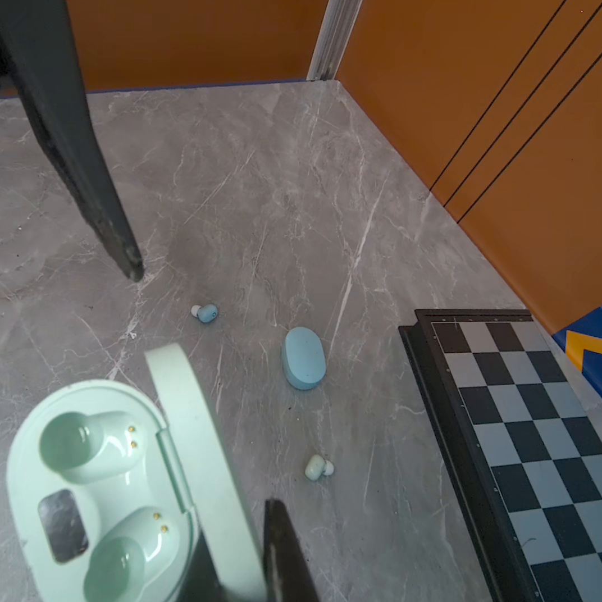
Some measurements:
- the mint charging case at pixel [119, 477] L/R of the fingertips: Left
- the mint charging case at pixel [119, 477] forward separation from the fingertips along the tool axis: 8mm
